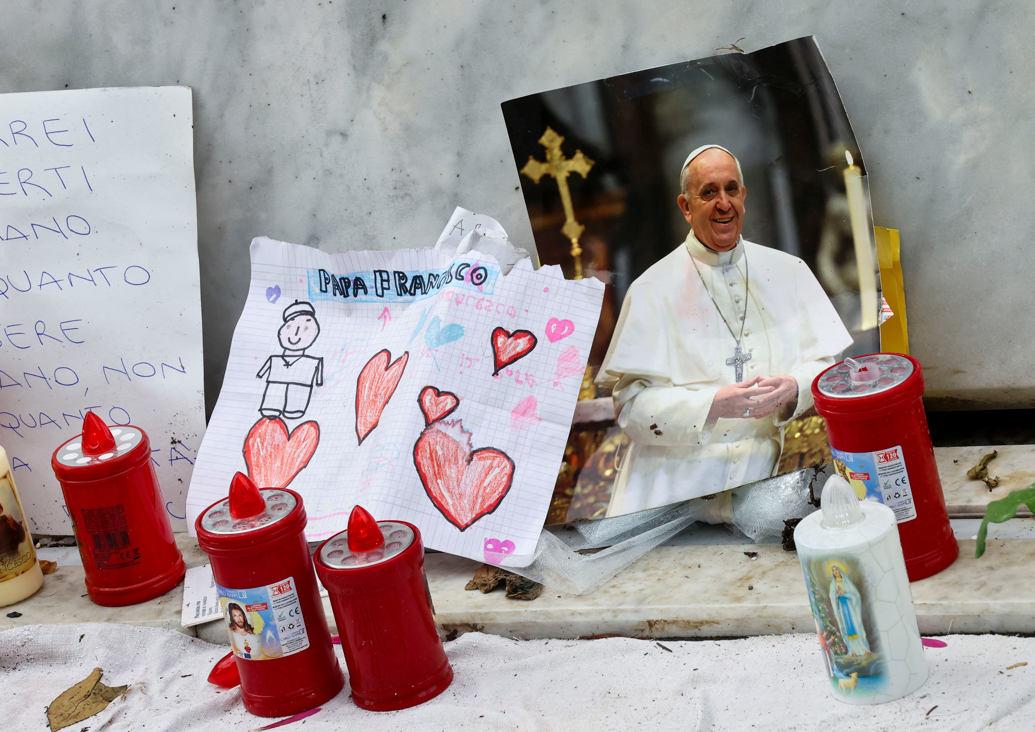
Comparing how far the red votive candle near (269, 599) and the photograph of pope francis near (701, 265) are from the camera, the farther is the photograph of pope francis.
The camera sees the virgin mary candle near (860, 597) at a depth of 85.8 centimetres.
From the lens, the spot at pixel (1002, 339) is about 116.1 centimetres away.
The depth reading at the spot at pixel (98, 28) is 126.6 centimetres.
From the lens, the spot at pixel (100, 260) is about 125.7 centimetres away.
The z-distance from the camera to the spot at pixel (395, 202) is 124.9 centimetres.
